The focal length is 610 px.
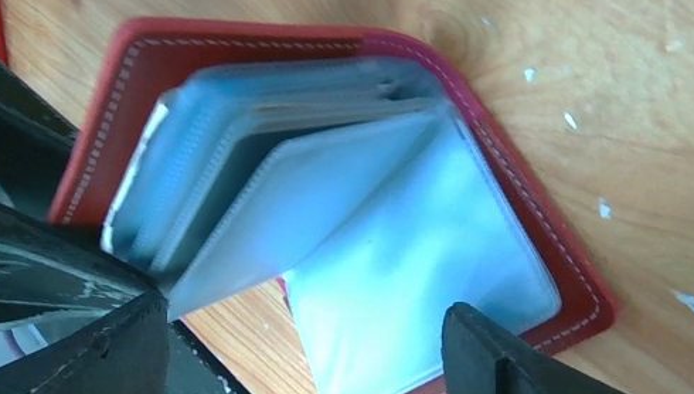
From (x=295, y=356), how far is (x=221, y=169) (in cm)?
11.7

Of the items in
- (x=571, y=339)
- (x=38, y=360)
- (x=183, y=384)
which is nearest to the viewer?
(x=38, y=360)

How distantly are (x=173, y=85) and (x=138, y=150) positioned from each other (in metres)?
0.02

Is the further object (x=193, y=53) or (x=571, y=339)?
(x=571, y=339)

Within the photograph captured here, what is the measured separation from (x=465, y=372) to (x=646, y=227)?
2.00 inches

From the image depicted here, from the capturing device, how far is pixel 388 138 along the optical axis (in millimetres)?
150

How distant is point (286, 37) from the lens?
0.12 m

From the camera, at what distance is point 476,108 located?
151 mm

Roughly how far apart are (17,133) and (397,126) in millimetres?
97

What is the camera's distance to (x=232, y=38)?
116 mm

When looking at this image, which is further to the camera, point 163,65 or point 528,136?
point 528,136

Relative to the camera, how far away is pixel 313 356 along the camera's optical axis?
0.20 metres

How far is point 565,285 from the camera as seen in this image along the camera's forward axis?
142mm

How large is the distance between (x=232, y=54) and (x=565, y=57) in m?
0.07

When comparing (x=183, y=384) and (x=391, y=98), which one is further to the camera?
(x=183, y=384)

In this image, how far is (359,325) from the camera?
18.3cm

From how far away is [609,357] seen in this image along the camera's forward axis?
14.3 cm

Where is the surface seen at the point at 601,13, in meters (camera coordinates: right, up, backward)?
(0.053, 0.038, -0.130)

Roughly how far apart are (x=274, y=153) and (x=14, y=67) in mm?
286

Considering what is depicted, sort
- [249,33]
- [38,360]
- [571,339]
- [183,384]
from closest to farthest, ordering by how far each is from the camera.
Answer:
[38,360] → [249,33] → [571,339] → [183,384]

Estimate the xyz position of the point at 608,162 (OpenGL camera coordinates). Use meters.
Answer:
(0.057, 0.007, -0.135)

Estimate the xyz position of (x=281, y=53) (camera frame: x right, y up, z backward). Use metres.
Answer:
(-0.014, 0.029, -0.125)

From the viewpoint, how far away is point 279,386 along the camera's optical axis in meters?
0.24
